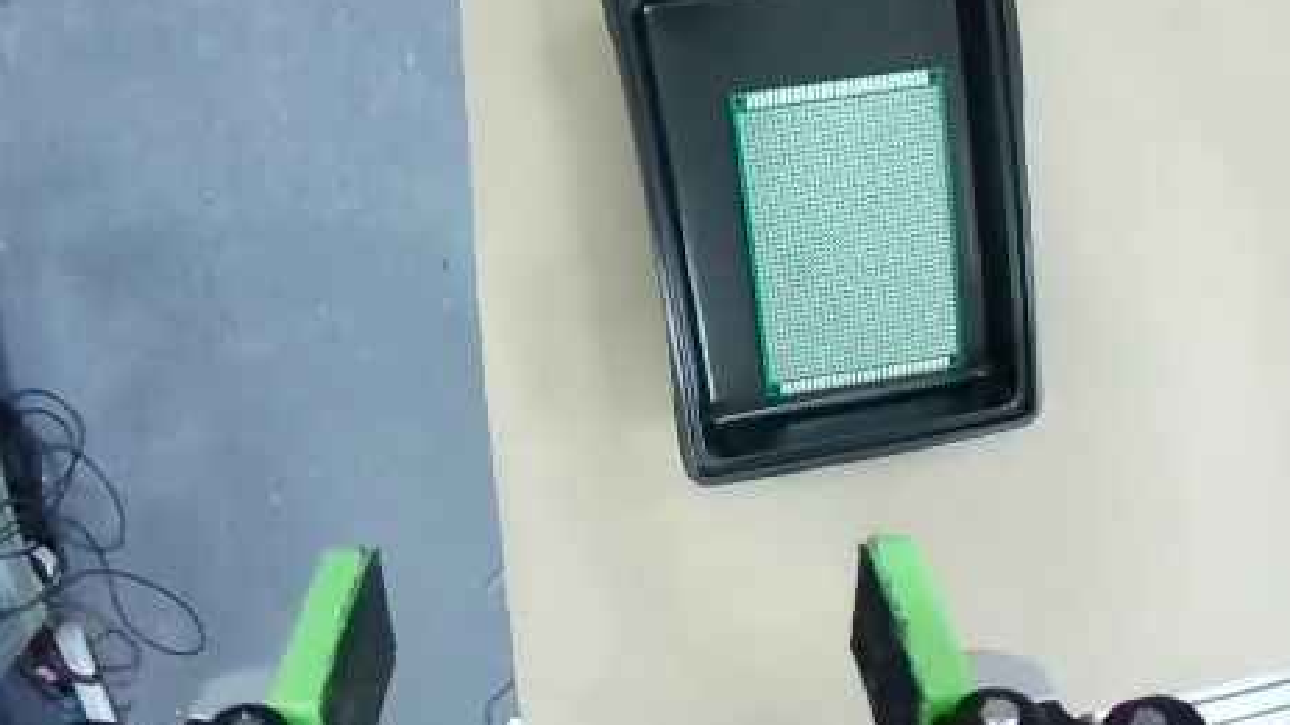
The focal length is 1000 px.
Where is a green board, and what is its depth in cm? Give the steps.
Location: (848, 191)
Endpoints: (750, 245), (955, 220)
Size in the image = √((955 − 750)² + (245 − 220)²) = 207 px
Physical size ≈ 8.0 cm
Depth = focal length × physical size / size in the image = 1000 × 8.0 / 207 = 38.6 cm
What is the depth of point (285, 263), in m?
1.314
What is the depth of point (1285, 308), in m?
0.380
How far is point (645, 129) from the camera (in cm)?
32.9
